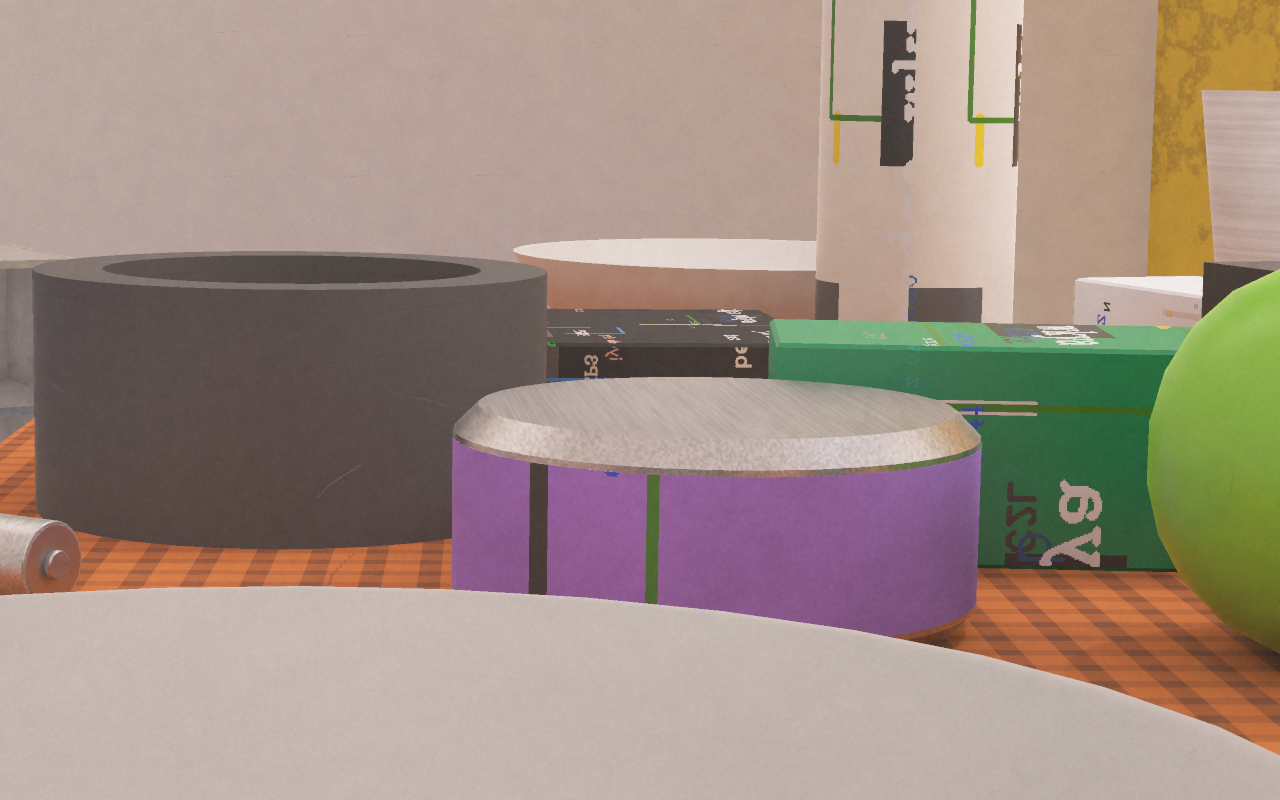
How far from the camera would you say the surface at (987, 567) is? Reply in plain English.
Depth: 45.0 cm.
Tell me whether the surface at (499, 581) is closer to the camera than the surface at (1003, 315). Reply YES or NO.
YES
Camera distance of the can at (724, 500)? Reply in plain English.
It's 35.9 cm away.
